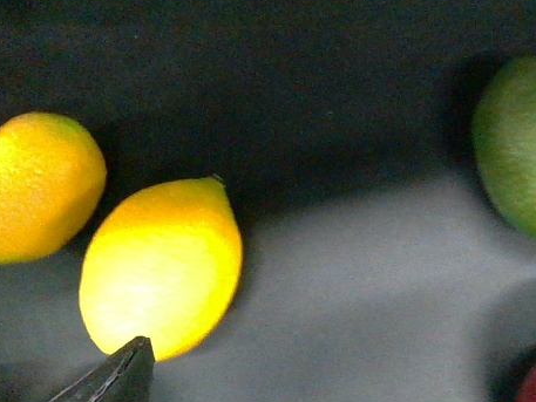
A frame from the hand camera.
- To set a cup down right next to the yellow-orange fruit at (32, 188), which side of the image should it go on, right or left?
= left
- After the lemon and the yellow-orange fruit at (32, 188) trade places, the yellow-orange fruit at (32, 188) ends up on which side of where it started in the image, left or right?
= right
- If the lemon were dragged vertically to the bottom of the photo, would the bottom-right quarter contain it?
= no
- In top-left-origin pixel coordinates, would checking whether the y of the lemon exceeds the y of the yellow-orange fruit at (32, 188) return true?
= yes
